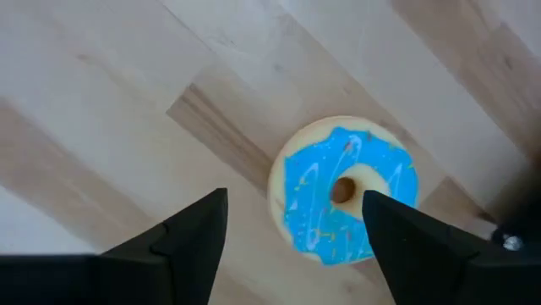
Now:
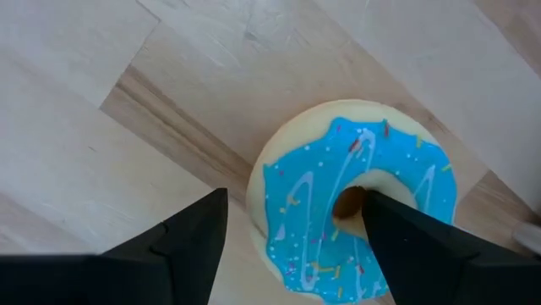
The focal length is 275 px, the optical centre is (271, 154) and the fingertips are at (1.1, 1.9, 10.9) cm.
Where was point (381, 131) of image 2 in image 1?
[365, 137]
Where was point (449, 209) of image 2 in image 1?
[413, 195]
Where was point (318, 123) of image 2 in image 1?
[323, 129]
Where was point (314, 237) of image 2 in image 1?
[317, 210]
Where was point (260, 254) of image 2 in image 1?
[277, 222]
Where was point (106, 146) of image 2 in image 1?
[168, 141]
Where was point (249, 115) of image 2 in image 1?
[273, 123]
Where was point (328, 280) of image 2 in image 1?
[326, 242]
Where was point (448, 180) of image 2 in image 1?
[411, 175]
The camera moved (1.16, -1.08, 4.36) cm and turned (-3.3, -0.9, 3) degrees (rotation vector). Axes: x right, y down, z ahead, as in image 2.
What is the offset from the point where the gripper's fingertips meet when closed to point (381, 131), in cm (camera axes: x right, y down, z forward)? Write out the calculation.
Match in image 1: (365, 137)
Lens distortion: small, but the parallax is too slight for a reliable depth
Depth by eye ≈ 9.8 cm
Right of the camera = (x - centre x) · depth / focal length = (381 - 271) · 9.8 / 275 = 3.9 cm
Down from the camera = (y - centre y) · depth / focal length = (131 - 154) · 9.8 / 275 = -0.8 cm
Offset = (right, down, depth) - fingertips = (3.9, -0.8, 9.8) - (1.1, 1.9, 10.9) = (2.8, -2.7, -1.1) cm
Is that point where the fingertips would close? no
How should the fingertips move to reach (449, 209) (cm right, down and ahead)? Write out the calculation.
Match in image 1: (413, 195)
Lens distortion: small
Corrected for the turn = (413, 195) rotated by (3.3, 0.9, -3) degrees = (419, 172)
Disparity in y = 172 - 209 = -37 px
Pixels from centre = 172 - 154 = 18 px
Depth = (focal length · move down - pixels from centre · move ahead) / disparity = (275 · (-1.08) - 18 · 4.36) / (-37) = (-297 - 78.48) / (-37) = -375.48 / (-37) = 10.1 cm
Right of the camera = (x - centre x) · depth / focal length = (449 - 271) · 10.1 / 275 = 6.5 cm
Down from the camera = (y - centre y) · depth / focal length = (209 - 154) · 10.1 / 275 = 2.0 cm
Offset = (right, down, depth) - fingertips = (6.5, 2.0, 10.1) - (1.1, 1.9, 10.9) = (5.4, 0.1, -0.8) cm
Is that point where the fingertips would close? no
